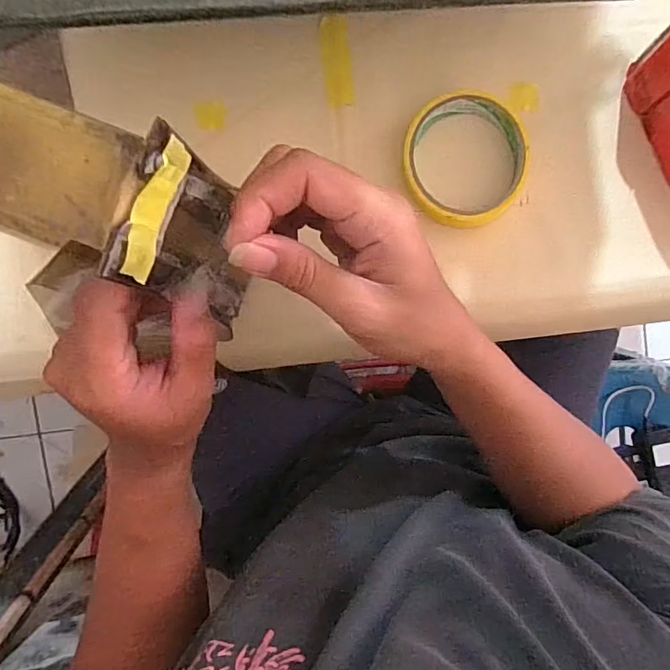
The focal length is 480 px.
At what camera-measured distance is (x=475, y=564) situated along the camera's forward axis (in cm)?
26.1

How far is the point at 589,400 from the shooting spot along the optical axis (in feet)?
1.776

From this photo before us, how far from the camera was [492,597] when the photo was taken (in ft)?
0.743

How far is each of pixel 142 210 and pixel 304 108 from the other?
0.209 meters

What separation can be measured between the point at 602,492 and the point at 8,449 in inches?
55.65

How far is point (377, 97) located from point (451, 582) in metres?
0.337

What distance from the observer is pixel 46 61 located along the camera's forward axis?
40.7 centimetres

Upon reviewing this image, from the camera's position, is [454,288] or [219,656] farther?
[454,288]

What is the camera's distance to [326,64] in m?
0.378

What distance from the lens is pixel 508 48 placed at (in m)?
0.366

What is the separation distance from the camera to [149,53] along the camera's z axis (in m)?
0.399

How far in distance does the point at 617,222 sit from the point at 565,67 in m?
0.119

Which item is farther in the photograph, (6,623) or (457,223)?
(6,623)

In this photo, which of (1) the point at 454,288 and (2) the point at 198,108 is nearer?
(1) the point at 454,288

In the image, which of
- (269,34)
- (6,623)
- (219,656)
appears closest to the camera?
(219,656)

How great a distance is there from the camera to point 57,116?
0.210 meters

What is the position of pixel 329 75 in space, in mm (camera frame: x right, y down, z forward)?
(1, -185, 377)

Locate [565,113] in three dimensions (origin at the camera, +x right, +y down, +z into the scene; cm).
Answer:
(17.6, -16.4, 35.8)

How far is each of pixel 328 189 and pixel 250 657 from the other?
237 millimetres

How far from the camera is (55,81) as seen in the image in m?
0.408

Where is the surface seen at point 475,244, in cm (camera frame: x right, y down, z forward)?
(10.8, -6.6, 35.6)

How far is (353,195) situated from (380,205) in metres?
0.013

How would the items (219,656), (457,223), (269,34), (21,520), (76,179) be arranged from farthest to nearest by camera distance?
(21,520)
(269,34)
(457,223)
(219,656)
(76,179)
